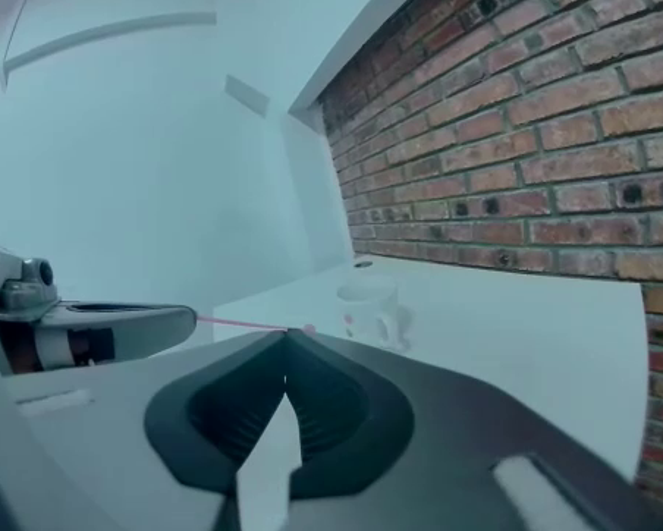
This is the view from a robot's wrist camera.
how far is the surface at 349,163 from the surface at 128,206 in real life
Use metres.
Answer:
Somewhere around 0.894 metres.
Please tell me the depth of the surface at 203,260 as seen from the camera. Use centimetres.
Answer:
Somewhere near 78.8 centimetres.
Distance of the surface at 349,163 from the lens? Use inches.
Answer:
Estimated at 31.0 inches.
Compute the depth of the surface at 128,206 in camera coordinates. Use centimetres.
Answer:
That's 61.9 centimetres.
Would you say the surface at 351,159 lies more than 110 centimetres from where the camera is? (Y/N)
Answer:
N.
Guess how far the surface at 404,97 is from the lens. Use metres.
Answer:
Looks like 0.497 metres.
